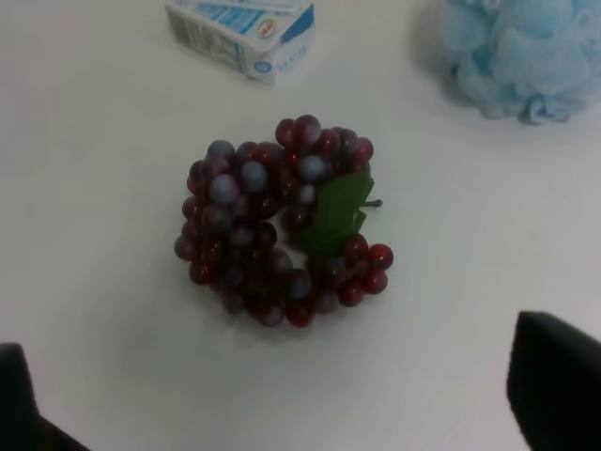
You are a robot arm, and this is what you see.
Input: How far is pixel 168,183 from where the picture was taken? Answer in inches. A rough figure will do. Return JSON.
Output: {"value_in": 17}
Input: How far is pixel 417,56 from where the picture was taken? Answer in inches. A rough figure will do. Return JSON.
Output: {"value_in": 19}
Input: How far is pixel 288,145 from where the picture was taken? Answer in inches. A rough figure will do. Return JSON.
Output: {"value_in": 14}
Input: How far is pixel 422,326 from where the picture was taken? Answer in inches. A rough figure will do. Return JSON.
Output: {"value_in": 14}
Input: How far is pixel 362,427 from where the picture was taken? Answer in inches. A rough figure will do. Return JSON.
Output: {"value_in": 13}
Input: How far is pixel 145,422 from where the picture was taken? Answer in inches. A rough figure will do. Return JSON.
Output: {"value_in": 14}
